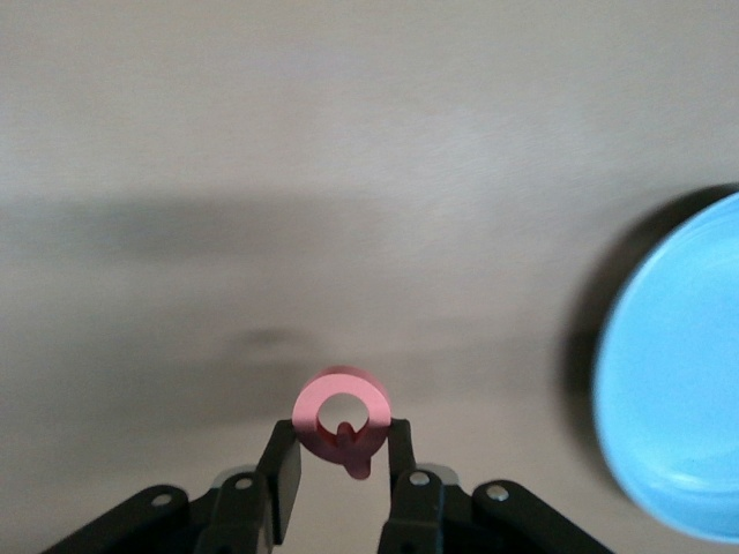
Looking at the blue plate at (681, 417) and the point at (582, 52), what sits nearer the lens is the point at (582, 52).
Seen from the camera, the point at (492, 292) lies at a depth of 23.3 cm.
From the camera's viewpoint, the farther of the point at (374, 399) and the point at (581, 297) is the point at (581, 297).
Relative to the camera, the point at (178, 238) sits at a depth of 21.4 cm.
